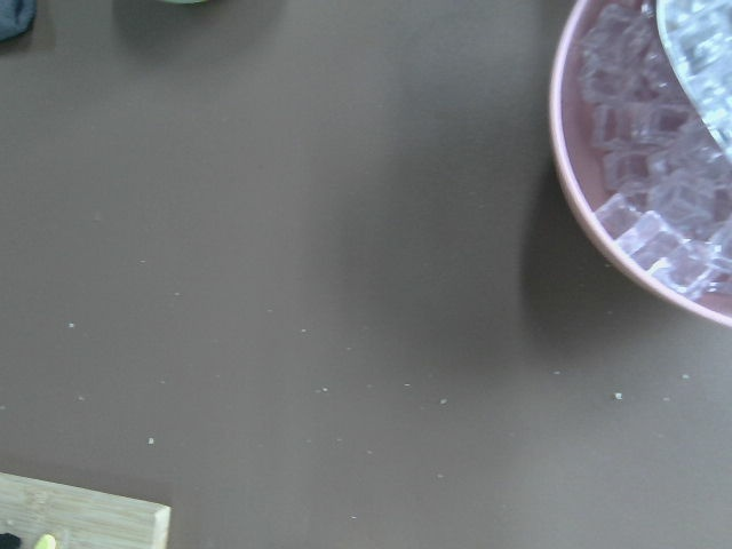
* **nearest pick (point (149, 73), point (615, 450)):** point (615, 450)
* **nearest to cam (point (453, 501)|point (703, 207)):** point (703, 207)
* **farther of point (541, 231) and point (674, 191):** point (541, 231)
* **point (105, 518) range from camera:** 33 centimetres
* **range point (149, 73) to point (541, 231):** 29 centimetres
